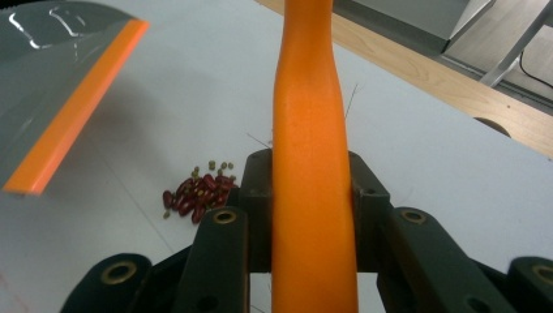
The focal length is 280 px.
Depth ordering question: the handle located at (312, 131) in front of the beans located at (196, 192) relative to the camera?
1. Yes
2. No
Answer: 1. Yes
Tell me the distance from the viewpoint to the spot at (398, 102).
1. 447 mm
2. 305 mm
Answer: 2. 305 mm
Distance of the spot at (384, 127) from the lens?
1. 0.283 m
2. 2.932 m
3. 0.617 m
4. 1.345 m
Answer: 1. 0.283 m
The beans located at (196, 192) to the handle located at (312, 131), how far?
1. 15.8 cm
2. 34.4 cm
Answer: 1. 15.8 cm
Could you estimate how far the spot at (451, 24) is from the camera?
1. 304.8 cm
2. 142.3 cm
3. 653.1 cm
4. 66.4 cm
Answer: 2. 142.3 cm
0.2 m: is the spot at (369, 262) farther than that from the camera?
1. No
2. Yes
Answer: 1. No
